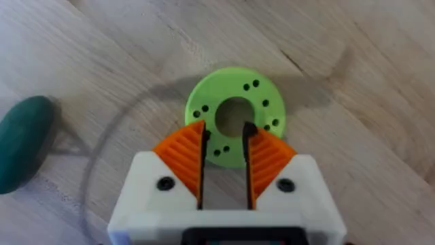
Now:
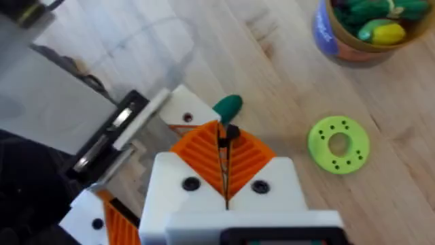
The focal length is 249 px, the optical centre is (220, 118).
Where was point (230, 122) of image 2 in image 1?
[53, 143]
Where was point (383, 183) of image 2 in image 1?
[327, 149]
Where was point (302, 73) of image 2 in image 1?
[143, 14]
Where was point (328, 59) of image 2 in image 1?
out of view
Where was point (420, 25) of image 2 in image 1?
out of view
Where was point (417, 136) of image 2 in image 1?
[358, 59]
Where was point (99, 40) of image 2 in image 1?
out of view
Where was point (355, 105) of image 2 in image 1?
[250, 41]
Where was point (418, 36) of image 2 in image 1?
out of view
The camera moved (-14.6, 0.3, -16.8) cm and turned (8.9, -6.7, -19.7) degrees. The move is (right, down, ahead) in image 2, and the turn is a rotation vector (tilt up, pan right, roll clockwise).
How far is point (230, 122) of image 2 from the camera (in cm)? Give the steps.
In image 1: (53, 143)
Lens distortion: small
Without the rotation = (53, 143) rotated by (-8.9, 6.7, 19.7) degrees = (85, 129)
Shift in x = 85 - 230 = -145 px
Pixels from centre = 85 - 220 = -135 px
Depth = (focal length * move right - pixels from centre * move ahead) / shift = (249 * (-14.6) - (-135) * (-16.8)) / (-145) = (-3635.4 - 2268) / (-145) = -5903.4 / (-145) = 40.7 cm
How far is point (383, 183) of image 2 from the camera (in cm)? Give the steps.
In image 1: (327, 149)
Lens distortion: small
Without the rotation = (327, 149) rotated by (-8.9, 6.7, 19.7) degrees = (343, 236)
Shift in y = 236 - 183 = 53 px
Pixels from centre = 236 - 118 = 118 px
Depth = (focal length * move down - pixels from centre * move ahead) / shift = (249 * 0.3 - 118 * (-16.8)) / 53 = (74.7 - (-1982.4)) / 53 = 2057.1 / 53 = 38.8 cm
